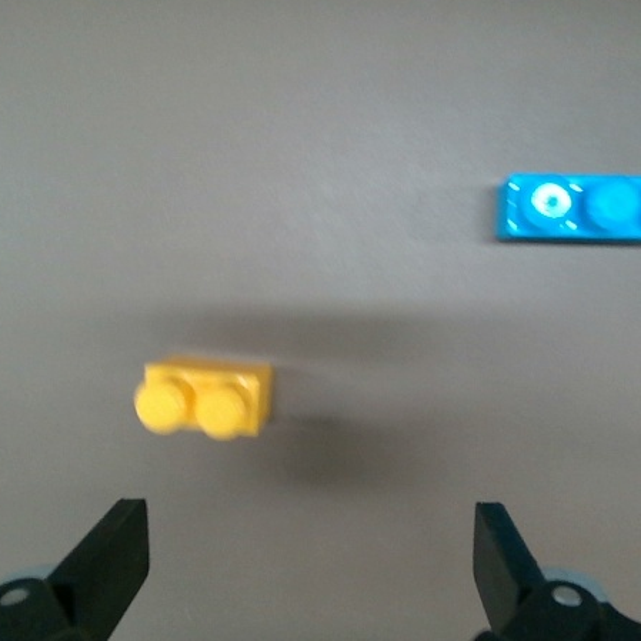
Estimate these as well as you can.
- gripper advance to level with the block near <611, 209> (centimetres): 10.6
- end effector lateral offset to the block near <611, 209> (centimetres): 13.5 right
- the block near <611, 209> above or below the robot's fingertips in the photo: above
